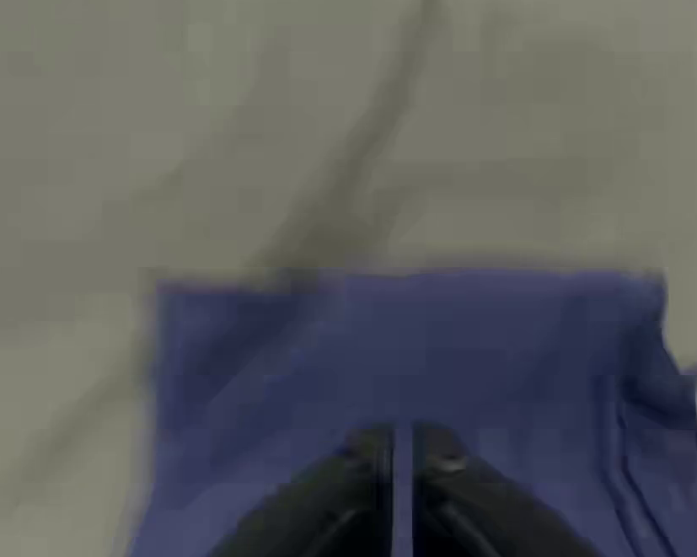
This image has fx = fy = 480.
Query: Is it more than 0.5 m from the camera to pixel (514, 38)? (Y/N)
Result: N
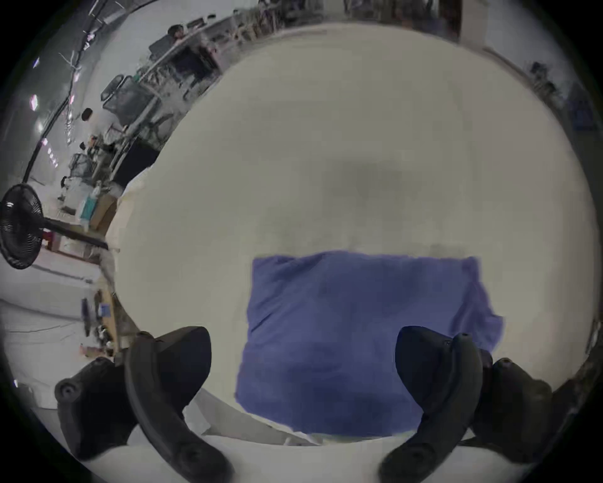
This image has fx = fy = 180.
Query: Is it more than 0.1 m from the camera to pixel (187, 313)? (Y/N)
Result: Y
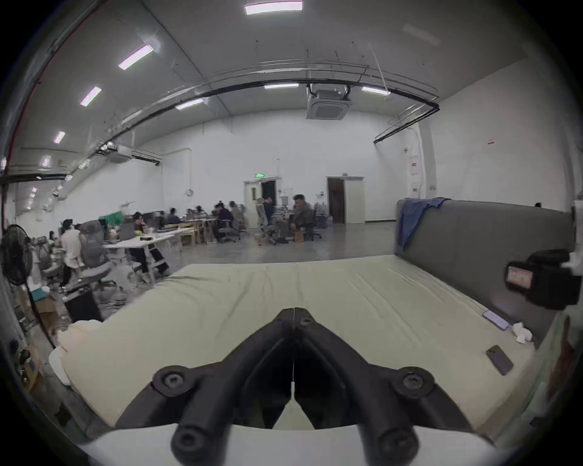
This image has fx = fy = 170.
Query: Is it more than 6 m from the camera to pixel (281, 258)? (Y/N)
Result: N
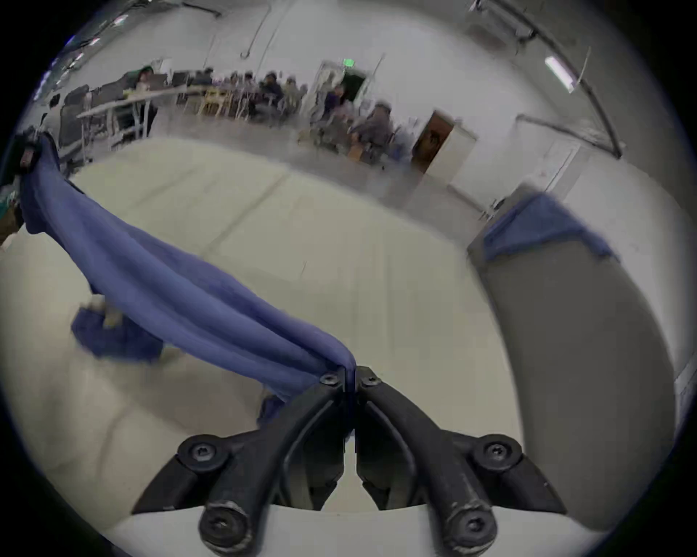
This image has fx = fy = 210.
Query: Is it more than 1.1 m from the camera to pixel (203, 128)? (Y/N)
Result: Y
